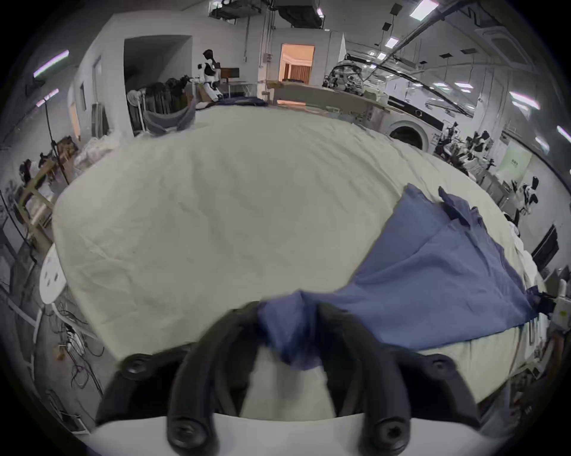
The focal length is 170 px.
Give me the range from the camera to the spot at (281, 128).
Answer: ~44.5 cm
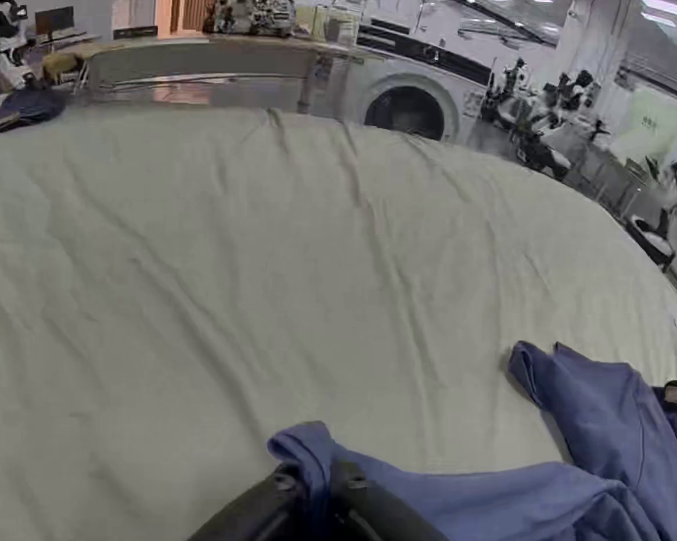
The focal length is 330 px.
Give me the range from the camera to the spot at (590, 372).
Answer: ~28.4 cm
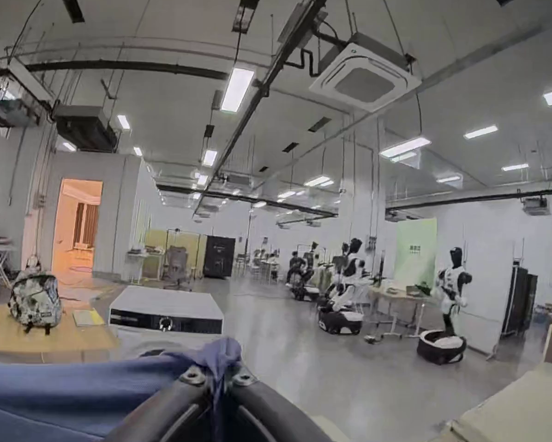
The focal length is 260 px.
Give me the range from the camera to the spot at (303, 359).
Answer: ~285.6 cm
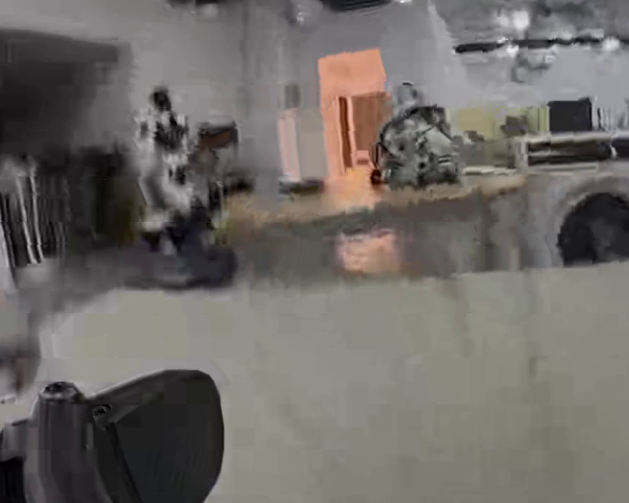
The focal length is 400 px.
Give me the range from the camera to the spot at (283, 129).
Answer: ~621.4 cm
